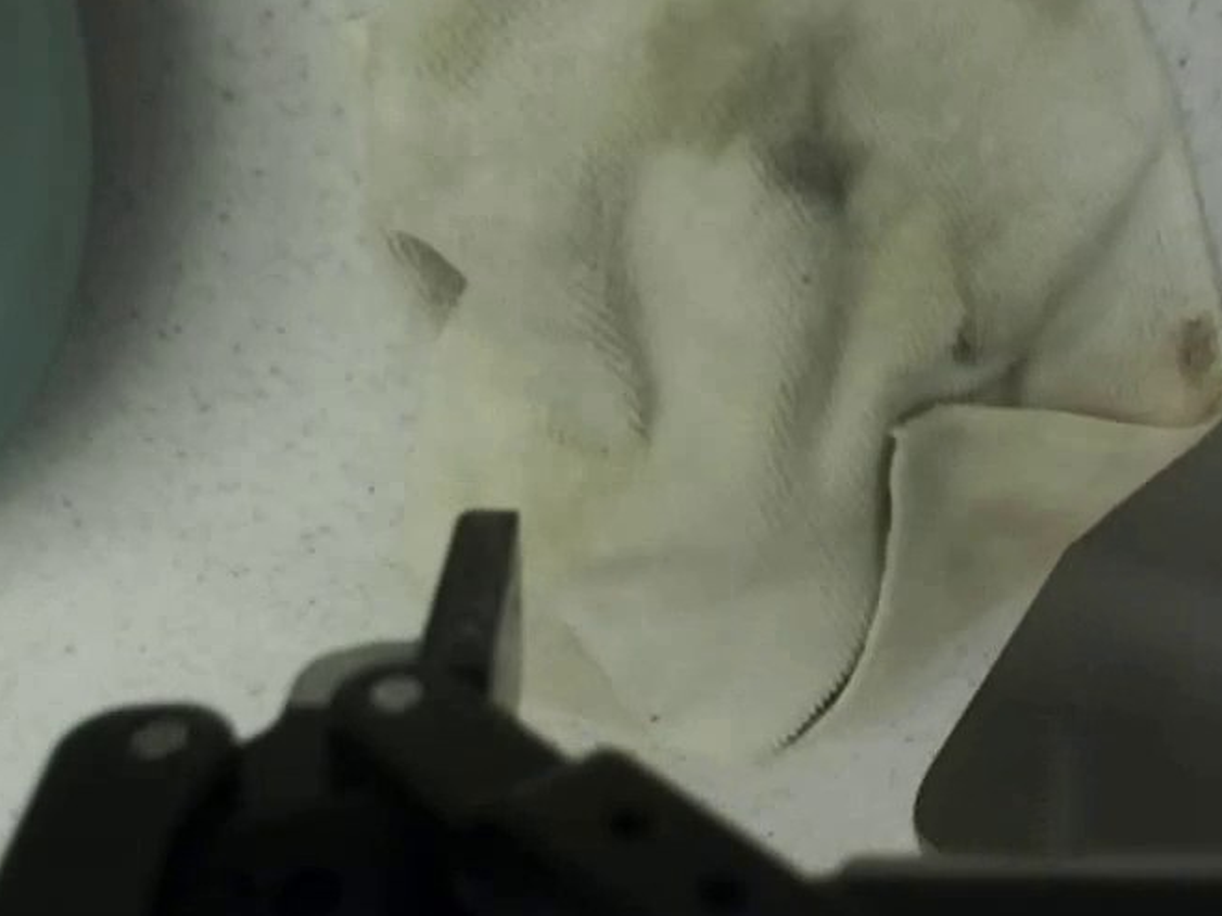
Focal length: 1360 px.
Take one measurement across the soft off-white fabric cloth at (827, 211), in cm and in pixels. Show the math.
True span ≈ 15.0 cm
Opposite edges: (394, 254), (1191, 176)
Apparent span = √((1191 − 394)² + (254 − 176)²) = 801 px
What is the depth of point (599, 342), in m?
0.24
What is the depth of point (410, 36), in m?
0.22
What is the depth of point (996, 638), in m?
0.32
